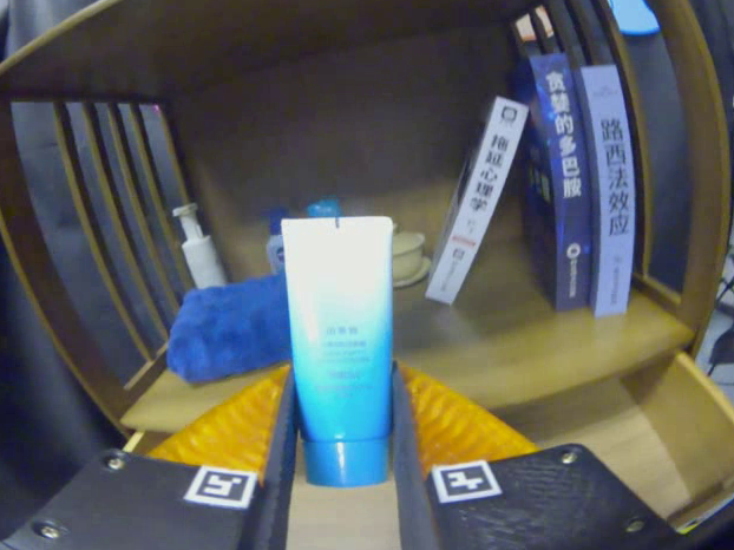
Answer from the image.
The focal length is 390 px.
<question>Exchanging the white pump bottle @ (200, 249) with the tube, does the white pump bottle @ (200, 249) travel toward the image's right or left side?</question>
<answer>Right</answer>
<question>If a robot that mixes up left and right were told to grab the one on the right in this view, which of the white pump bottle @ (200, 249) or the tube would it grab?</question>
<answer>The white pump bottle</answer>
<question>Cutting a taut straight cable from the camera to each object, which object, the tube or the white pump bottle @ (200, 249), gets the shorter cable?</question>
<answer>The tube</answer>
